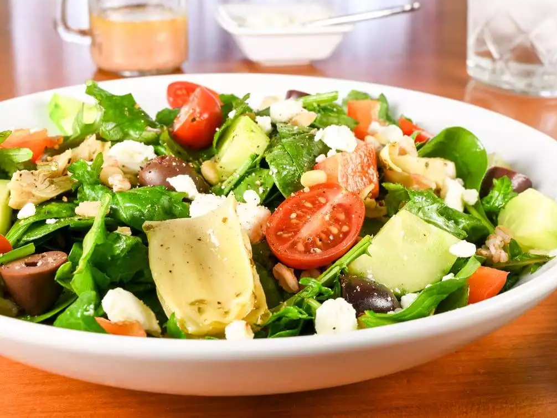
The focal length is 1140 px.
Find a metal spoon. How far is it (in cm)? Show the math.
Position in the image: (363, 15)
Opposite edges: (303, 25), (418, 7)
Span in the image = sqrt((418 - 303)^2 + (25 - 7)^2) = 116 px
Real span: about 7.3 cm
Distance from the camera = focal length * real span / span in the image = 1140 * 7.3 / 116 = 71.7 cm
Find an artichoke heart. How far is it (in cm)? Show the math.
Position in the image: (206, 271)
Opposite edges: (177, 219), (232, 320)
Span in the image = sqrt((232 - 177)^2 + (320 - 219)^2) = 115 px
Real span: about 3.6 cm
Distance from the camera = focal length * real span / span in the image = 1140 * 3.6 / 115 = 35.7 cm
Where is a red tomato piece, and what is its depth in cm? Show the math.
Position in the image: (315, 226)
Opposite edges: (272, 249), (362, 200)
Span in the image = sqrt((362 - 272)^2 + (249 - 200)^2) = 102 px
Real span: about 3.4 cm
Distance from the camera = focal length * real span / span in the image = 1140 * 3.4 / 102 = 38.0 cm
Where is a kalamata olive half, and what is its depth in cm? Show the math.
Position in the image: (169, 171)
Opposite edges: (140, 169), (205, 180)
Span in the image = sqrt((205 - 140)^2 + (180 - 169)^2) = 66 px
Real span: about 2.3 cm
Distance from the camera = focal length * real span / span in the image = 1140 * 2.3 / 66 = 39.7 cm
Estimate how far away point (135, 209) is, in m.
0.38
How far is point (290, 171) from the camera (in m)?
0.41
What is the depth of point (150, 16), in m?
0.67
